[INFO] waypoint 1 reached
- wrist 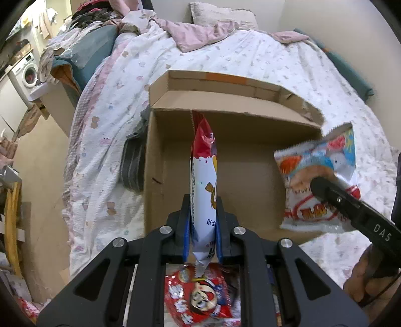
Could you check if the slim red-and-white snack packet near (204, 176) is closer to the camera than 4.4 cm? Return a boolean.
false
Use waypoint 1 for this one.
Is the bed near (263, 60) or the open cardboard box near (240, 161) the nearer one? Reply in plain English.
Looks like the open cardboard box.
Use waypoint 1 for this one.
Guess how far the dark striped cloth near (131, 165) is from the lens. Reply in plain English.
I'd say 25.0 cm.
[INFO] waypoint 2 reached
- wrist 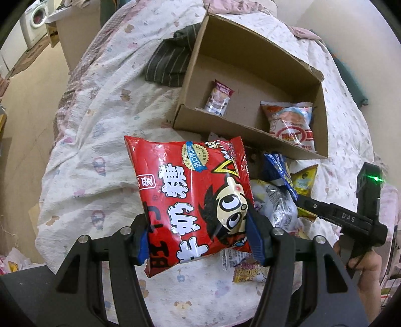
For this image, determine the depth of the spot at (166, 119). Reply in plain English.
It's about 22.8 cm away.
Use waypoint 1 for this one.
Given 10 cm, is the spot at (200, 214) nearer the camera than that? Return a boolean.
true
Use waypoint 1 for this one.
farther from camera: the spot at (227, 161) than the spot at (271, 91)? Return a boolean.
false
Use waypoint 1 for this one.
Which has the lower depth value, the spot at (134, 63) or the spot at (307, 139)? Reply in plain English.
The nearer one is the spot at (307, 139).
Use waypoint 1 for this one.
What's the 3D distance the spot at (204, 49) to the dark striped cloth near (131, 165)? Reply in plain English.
Looks like 58.9 cm.
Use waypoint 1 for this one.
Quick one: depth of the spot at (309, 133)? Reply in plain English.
Its depth is about 22.9 cm.
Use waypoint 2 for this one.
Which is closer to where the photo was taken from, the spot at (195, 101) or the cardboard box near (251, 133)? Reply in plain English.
The cardboard box near (251, 133), I think.
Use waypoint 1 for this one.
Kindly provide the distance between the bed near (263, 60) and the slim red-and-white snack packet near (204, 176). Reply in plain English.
About 68.3 cm.
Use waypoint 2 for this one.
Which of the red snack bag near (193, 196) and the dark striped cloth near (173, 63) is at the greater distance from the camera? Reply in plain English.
The dark striped cloth, it's more distant.
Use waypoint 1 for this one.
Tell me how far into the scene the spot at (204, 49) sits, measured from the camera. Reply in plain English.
54.4 cm or so.
